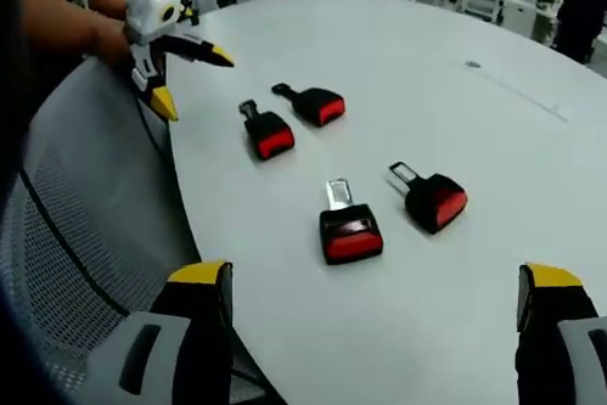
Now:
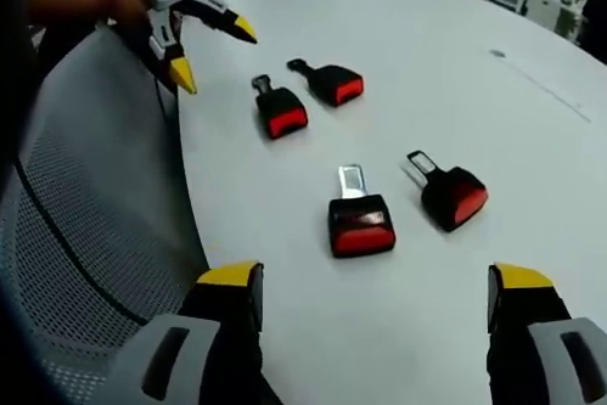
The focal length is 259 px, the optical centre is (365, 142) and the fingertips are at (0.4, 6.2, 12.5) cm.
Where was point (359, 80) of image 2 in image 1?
[340, 101]
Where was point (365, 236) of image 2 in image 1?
[355, 242]
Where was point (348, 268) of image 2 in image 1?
[340, 273]
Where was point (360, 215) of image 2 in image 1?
[348, 224]
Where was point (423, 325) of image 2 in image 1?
[416, 322]
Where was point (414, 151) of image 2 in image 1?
[395, 163]
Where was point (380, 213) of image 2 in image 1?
[367, 220]
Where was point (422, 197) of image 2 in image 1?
[405, 204]
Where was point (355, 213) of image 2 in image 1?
[344, 222]
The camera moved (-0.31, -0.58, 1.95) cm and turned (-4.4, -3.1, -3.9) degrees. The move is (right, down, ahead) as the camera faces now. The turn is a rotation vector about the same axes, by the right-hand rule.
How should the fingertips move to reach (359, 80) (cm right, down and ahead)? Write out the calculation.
Match in image 1: (340, 101)
Lens distortion: small
With the camera's turn undone = (340, 101) rotated by (4.4, 3.1, 3.9) degrees = (357, 79)
Disparity in x = 357 - 359 = -2 px, too small to triangulate
Depth: about 34.2 cm
Right of the camera = (x - centre x) * depth / focal length = (359 - 365) * 34.2 / 259 = -0.8 cm
Down from the camera = (y - centre y) * depth / focal length = (80 - 142) * 34.2 / 259 = -8.2 cm
From the fingertips = (right, down, depth) - fingertips = (-0.8, -8.2, 34.2) - (0.4, 6.2, 12.5) = (-1.2, -14.4, 21.7) cm
Between the fingers? no
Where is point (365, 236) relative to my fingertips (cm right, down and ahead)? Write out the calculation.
Match in image 1: (355, 242)
Lens distortion: too large to triangulate
Depth: about 19.3 cm
Right of the camera: about 0.0 cm
Down from the camera: about 7.3 cm
From the fingertips = (right, down, depth) - fingertips = (0.0, 7.3, 19.3) - (0.4, 6.2, 12.5) = (-0.4, 1.1, 6.8) cm
Between the fingers? no
